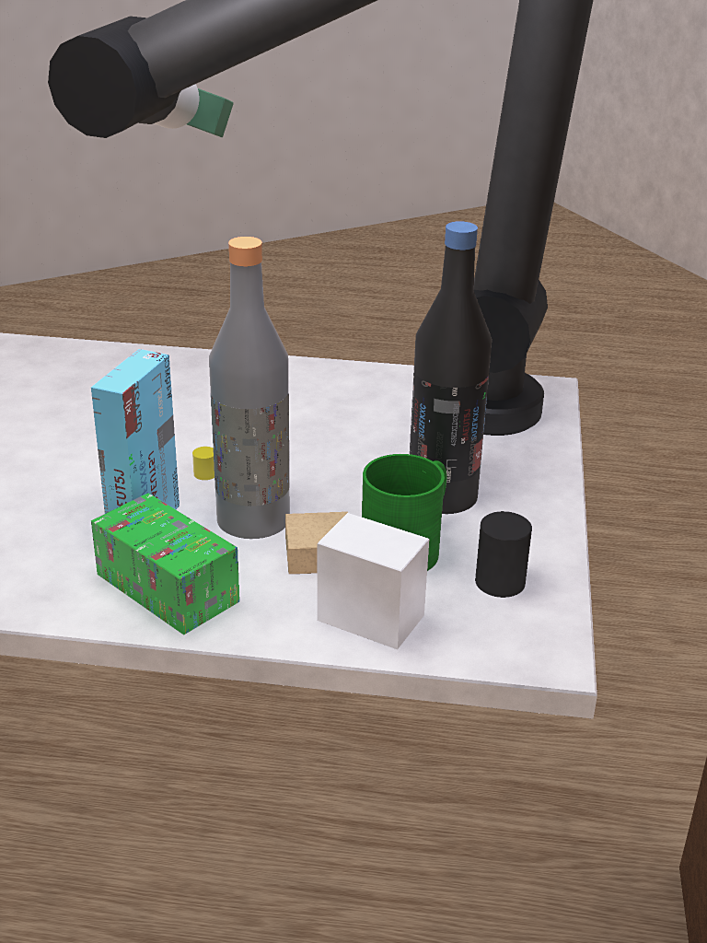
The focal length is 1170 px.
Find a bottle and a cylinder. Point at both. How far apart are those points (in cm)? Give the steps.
Bottle: pixel (453, 374), depth ~ 114.7 cm
Cylinder: pixel (203, 463), depth ~ 127.0 cm
Offset in the image plane ~ 27.4 cm
Depth offset = 127.0 - 114.7 = 12.3 cm
Total distance = sqrt(offset in the image plane**2 + depth offset**2) = sqrt(27.4**2 + 12.3**2) = 30.0 cm
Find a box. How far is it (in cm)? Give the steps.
Position in the image: (167, 562)
Edges: (102, 515), (231, 606)
Size in pixels = sqrt((231 - 102)**2 + (606 - 515)**2) = 158 px
Real size ~ 14.9 cm
Depth = focal length * real size / size in pixels = 1170 * 14.9 / 158 = 110.3 cm
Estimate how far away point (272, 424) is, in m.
1.128
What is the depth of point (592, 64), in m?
4.418
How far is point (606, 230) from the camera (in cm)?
455.0
